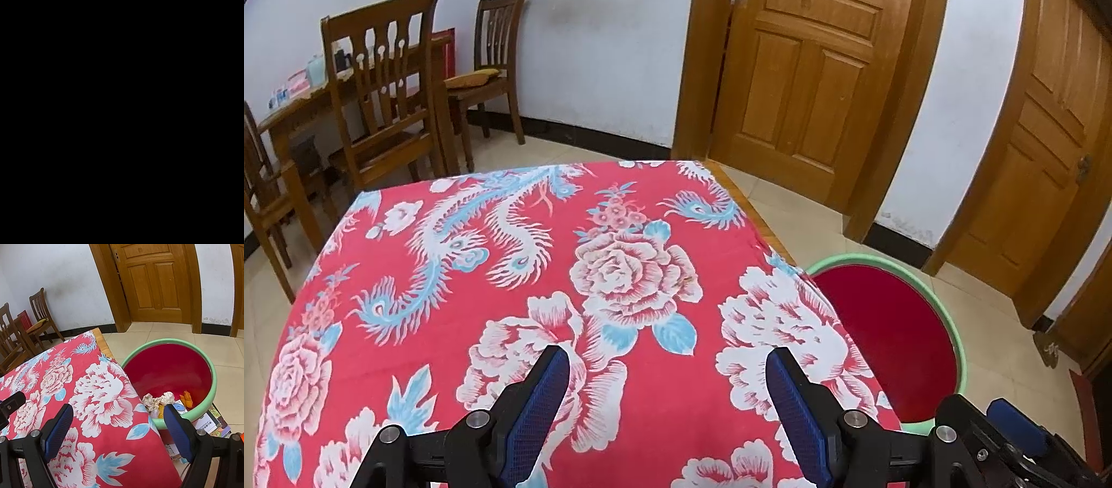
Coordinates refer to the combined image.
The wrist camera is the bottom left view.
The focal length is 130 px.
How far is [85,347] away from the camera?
1.351 ft

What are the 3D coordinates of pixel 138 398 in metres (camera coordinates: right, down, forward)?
(0.029, 0.057, 0.226)

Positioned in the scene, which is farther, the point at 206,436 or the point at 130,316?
the point at 130,316

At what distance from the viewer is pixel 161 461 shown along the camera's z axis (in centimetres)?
13.6

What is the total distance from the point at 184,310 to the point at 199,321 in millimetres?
277

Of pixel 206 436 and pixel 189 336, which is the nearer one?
pixel 206 436

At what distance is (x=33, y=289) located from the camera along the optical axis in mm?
1489

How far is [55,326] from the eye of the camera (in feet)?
5.759

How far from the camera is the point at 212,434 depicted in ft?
1.085

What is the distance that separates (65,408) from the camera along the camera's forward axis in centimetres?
10.0

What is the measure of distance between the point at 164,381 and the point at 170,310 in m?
1.270

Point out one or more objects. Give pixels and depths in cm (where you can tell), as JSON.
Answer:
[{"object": "small blue disc", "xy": [178, 407]}, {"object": "orange scrap", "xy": [186, 398], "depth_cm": 40.9}]

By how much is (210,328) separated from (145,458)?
142.6 centimetres

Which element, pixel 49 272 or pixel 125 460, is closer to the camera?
pixel 125 460

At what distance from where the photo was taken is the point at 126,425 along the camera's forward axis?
7.55 inches

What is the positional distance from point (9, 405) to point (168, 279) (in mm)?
1571

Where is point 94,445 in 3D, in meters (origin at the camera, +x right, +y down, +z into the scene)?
(-0.042, 0.122, 0.176)

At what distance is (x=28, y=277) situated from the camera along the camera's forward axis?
135.5cm
